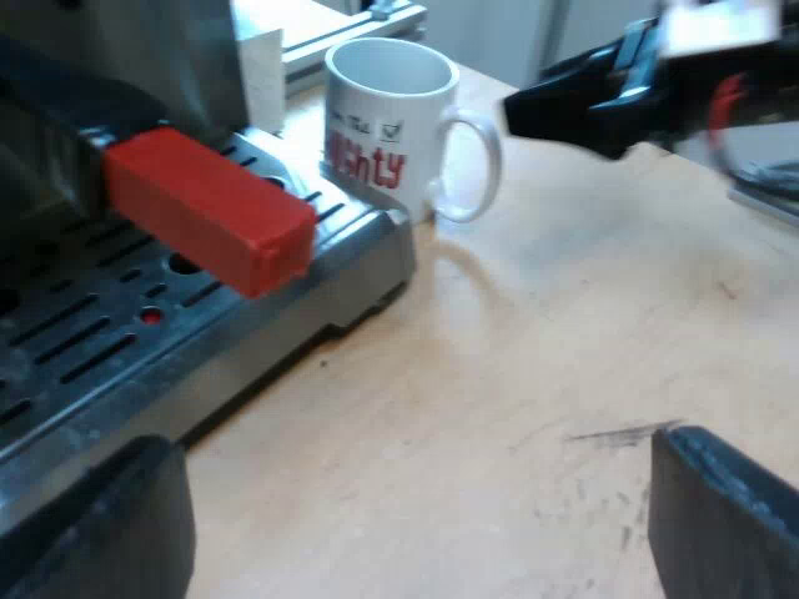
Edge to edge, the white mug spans 10 cm.
